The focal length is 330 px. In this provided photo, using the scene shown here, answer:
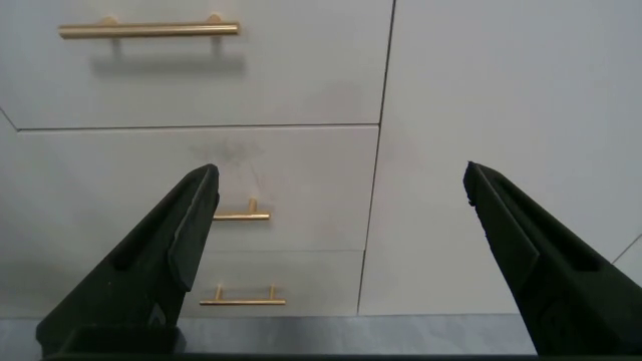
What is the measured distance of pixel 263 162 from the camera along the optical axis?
37.4 centimetres

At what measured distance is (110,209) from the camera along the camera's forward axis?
427 mm

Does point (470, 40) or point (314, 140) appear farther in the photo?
point (314, 140)

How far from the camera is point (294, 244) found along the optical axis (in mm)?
486

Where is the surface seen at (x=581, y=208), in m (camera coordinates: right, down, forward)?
(0.362, 0.036, 0.442)

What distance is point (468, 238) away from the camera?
486 mm

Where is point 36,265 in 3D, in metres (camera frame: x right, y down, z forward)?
(-0.472, 0.140, 0.543)

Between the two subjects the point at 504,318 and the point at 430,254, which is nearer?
the point at 430,254

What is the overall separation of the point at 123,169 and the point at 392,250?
1.253 feet

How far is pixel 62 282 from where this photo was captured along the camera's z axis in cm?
58.5

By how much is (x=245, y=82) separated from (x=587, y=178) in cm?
42.5

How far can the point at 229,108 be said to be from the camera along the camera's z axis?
32.6 cm

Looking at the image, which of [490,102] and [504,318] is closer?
[490,102]

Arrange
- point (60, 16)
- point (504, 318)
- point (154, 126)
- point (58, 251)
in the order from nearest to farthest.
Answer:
point (60, 16) → point (154, 126) → point (58, 251) → point (504, 318)

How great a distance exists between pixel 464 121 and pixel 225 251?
0.375 meters

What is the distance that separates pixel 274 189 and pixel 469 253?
331mm

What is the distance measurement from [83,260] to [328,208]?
0.411 metres

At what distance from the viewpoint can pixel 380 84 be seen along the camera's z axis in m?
0.309

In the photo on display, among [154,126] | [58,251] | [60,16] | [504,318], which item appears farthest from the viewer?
[504,318]

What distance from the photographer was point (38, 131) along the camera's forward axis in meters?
0.345

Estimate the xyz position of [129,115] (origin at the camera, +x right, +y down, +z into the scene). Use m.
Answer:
(-0.192, -0.067, 0.330)

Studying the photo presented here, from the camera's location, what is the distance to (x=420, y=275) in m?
0.556
